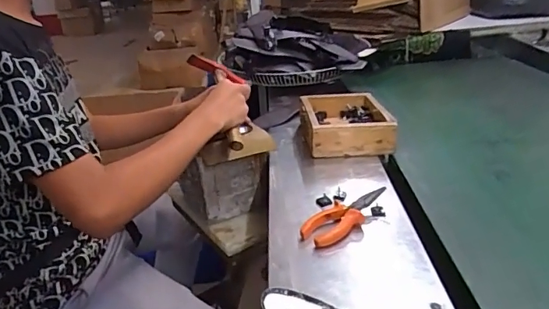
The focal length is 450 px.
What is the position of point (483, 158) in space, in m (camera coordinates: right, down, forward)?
(0.361, 0.004, 0.860)

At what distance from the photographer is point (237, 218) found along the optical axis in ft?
2.975

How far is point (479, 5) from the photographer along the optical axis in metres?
1.829

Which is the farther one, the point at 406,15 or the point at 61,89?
the point at 406,15

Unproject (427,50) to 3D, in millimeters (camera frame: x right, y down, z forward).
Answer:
(519, -362, 1616)

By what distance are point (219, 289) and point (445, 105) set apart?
71.7 cm

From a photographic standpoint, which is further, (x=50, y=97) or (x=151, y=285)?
(x=151, y=285)

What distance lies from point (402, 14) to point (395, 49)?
120mm

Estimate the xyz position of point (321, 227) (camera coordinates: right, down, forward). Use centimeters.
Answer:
(6.2, 10.0, 65.5)

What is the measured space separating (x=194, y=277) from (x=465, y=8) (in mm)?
1458

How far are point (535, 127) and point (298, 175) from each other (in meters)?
0.522

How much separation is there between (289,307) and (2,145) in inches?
15.93

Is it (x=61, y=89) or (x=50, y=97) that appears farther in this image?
(x=61, y=89)

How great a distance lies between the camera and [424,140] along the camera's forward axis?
918 mm

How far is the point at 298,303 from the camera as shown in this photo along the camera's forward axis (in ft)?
1.584

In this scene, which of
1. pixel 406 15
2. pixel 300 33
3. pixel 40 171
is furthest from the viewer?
pixel 406 15

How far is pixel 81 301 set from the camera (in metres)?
0.681

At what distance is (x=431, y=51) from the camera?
1625 mm

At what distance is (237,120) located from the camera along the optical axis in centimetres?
77.2

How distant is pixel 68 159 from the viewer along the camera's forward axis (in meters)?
0.573

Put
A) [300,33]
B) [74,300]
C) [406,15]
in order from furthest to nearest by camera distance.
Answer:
[406,15]
[300,33]
[74,300]

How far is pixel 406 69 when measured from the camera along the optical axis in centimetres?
151.4

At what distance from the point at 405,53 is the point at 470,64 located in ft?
0.692
